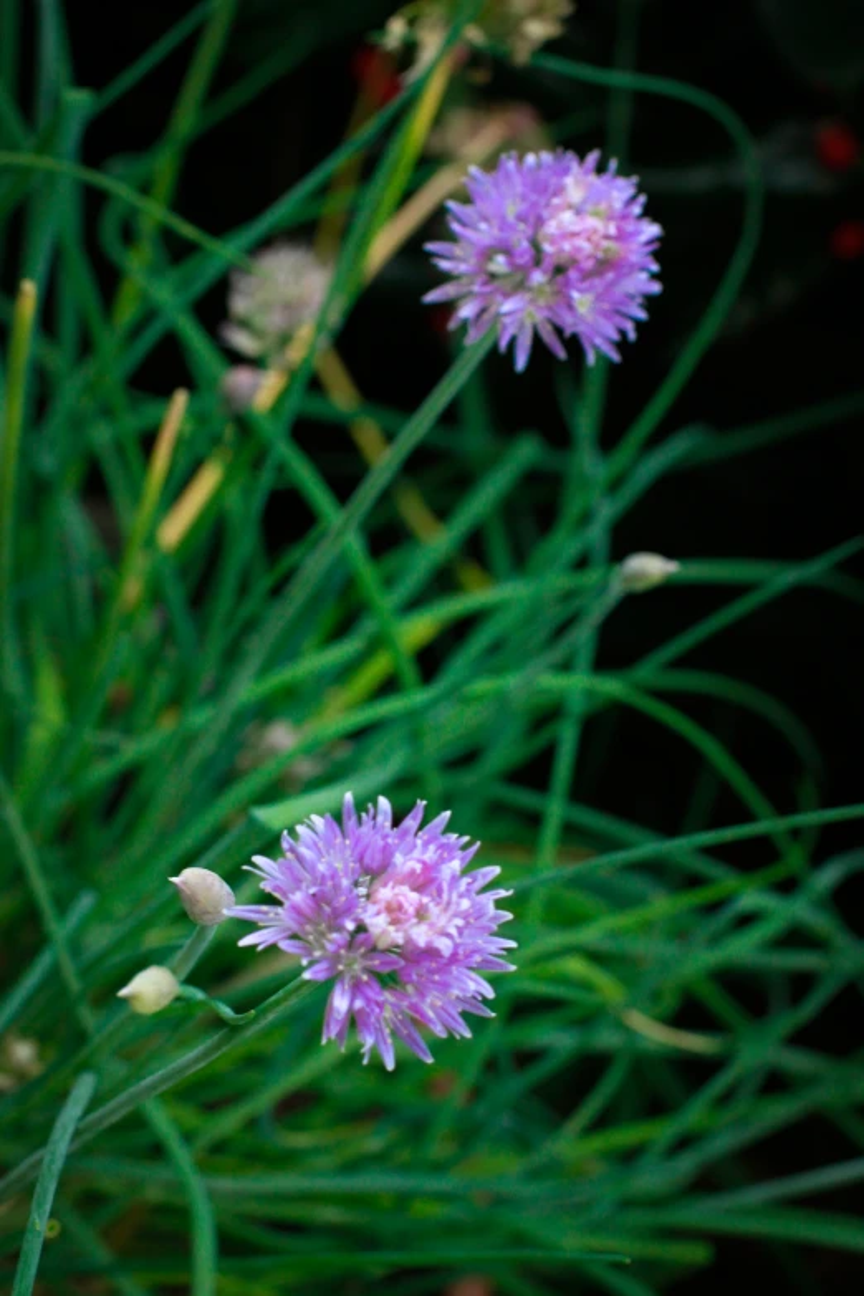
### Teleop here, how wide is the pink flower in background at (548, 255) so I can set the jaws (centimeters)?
about 3 cm

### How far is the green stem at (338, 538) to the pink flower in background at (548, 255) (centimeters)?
about 6 cm

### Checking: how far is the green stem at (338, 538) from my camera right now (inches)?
about 12 in

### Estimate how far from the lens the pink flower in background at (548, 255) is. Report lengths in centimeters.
about 27 cm

